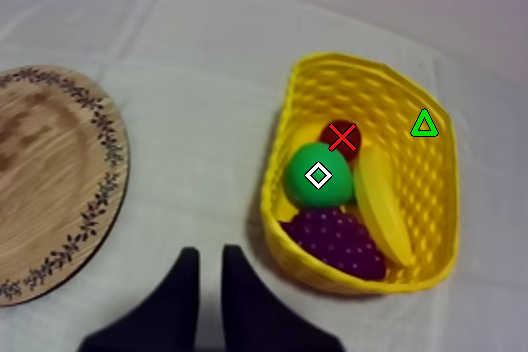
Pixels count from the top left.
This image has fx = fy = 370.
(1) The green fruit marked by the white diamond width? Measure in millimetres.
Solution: 63
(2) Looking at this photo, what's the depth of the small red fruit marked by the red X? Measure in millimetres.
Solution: 358
